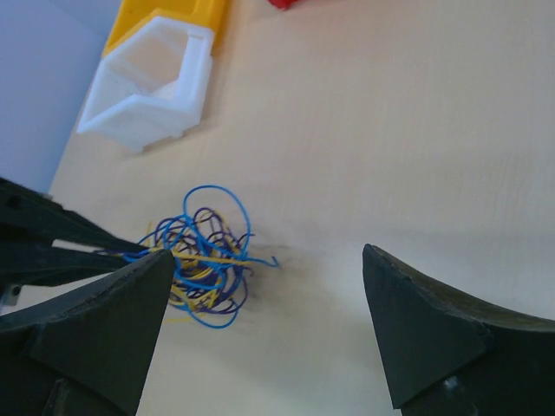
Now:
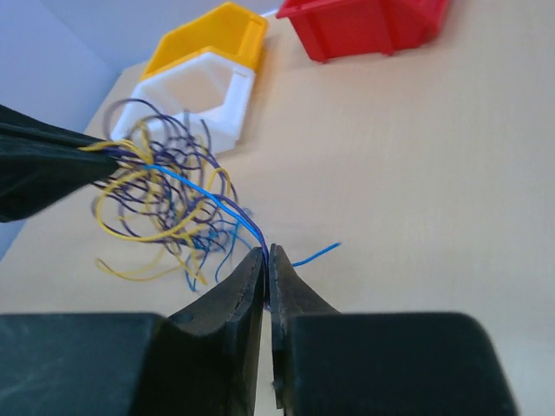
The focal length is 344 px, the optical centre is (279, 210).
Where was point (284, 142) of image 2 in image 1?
[244, 114]
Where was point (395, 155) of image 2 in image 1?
[349, 127]
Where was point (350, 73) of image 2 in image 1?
[312, 19]
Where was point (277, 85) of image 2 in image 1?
[240, 42]
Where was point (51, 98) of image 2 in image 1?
[44, 77]
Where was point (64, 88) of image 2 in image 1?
[54, 65]
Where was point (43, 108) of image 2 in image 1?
[38, 90]
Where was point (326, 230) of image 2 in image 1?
[277, 220]
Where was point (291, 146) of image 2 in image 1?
[250, 119]
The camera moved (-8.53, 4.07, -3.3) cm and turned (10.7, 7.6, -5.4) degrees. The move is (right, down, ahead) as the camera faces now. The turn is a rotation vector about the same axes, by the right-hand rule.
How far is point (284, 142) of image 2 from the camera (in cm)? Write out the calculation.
In image 1: (244, 114)
Lens distortion: small
With the camera's turn undone = (244, 114) rotated by (-10.7, -7.6, 5.4) degrees = (205, 174)
Disparity in x = 205 - 284 = -79 px
Pixels from centre = 205 - 279 = -74 px
Depth = (focal length * move right - pixels from centre * move ahead) / disparity = (344 * (-8.53) - (-74) * (-3.3)) / (-79) = (-2934.32 - 244.2) / (-79) = -3178.52 / (-79) = 40.2 cm
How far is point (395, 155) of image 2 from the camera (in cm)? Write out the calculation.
In image 1: (349, 127)
Lens distortion: small
With the camera's turn undone = (349, 127) rotated by (-10.7, -7.6, 5.4) degrees = (305, 198)
Disparity in x = 305 - 395 = -90 px
Pixels from centre = 305 - 279 = 26 px
Depth = (focal length * move right - pixels from centre * move ahead) / disparity = (344 * (-8.53) - 26 * (-3.3)) / (-90) = (-2934.32 - (-85.8)) / (-90) = -2848.52 / (-90) = 31.7 cm
